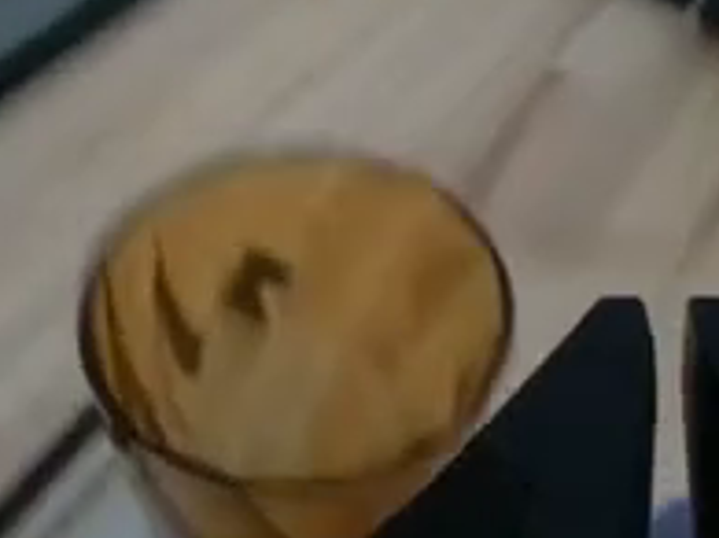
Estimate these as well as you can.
The camera sees the surface at 543,193 at a depth of 705 millimeters.
In camera coordinates, the surface at 506,473 has a depth of 72 millimeters.
The picture puts the surface at 189,245 at a depth of 276 millimeters.
Taking the surface at 621,506 as the reference, the surface at 440,152 is farther away by 654 millimeters.
The camera is separated from the surface at 425,12 by 809 millimeters.
The surface at 661,466 appears at a camera distance of 586 millimeters.
